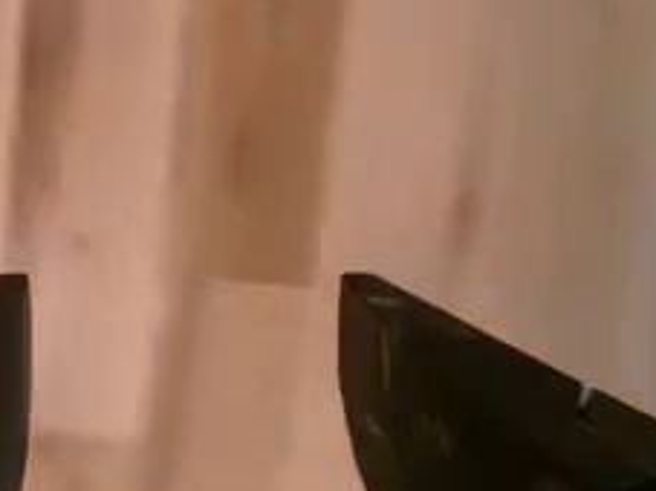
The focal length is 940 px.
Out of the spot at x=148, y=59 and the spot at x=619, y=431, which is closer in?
the spot at x=619, y=431

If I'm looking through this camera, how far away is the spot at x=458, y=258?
approx. 285 mm

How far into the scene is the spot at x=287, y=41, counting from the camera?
approx. 259 mm

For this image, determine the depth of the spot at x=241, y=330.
approx. 274 mm

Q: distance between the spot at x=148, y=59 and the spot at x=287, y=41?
approx. 39 mm

